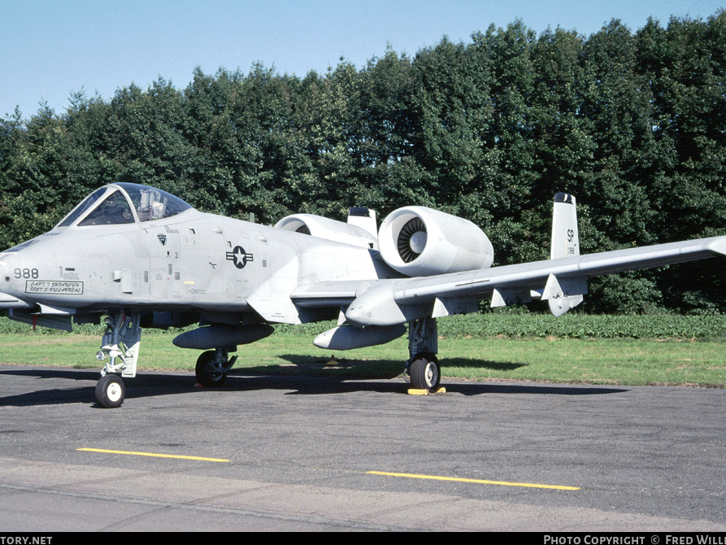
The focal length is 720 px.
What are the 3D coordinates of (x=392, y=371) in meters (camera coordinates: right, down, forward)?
(0.83, 2.80, 20.42)

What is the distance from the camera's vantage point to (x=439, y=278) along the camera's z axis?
1442 centimetres

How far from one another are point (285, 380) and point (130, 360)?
6390mm

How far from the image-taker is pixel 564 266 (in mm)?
13420

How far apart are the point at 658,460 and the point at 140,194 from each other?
9717mm

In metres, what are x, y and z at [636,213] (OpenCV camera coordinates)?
(16.59, -3.57, 43.64)

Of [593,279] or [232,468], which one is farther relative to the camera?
[593,279]

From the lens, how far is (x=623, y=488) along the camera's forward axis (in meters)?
6.27

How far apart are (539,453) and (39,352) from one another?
25630 mm

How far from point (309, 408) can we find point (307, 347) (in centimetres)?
1657

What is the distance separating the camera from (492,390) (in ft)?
51.0

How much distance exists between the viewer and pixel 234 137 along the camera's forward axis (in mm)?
54693

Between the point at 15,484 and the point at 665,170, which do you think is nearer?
the point at 15,484

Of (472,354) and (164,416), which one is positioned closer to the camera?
(164,416)

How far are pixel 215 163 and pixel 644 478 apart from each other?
50.1 meters

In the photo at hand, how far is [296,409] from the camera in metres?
12.1

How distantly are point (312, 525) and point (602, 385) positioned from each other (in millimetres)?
12999

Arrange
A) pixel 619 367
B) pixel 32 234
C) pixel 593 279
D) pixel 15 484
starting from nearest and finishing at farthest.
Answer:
pixel 15 484
pixel 619 367
pixel 593 279
pixel 32 234

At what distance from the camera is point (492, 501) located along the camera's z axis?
580 centimetres

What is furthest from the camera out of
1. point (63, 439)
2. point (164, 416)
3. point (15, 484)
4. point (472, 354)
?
point (472, 354)

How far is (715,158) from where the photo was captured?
43228mm

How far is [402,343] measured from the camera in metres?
31.2

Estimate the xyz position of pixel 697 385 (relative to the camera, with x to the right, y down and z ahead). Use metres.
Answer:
(7.44, 2.53, 16.07)
